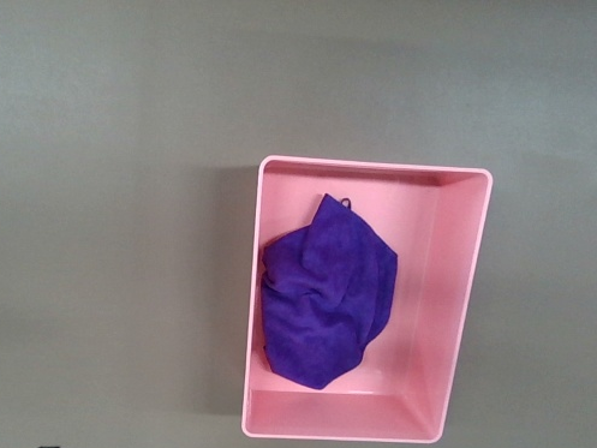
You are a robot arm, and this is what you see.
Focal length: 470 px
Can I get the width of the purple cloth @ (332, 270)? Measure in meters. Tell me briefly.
Approximately 0.20 metres.
